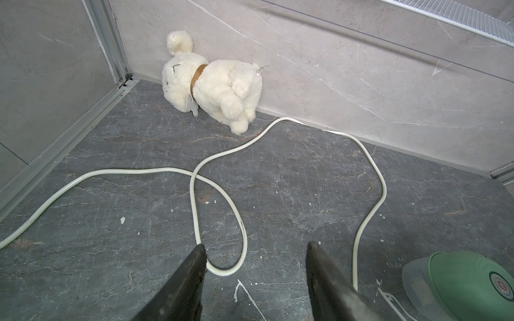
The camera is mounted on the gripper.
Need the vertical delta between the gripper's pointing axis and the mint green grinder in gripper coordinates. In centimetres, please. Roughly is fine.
17cm down
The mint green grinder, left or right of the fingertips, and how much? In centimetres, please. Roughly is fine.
27cm to the right
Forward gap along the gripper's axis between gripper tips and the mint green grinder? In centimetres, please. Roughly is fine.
about 8cm
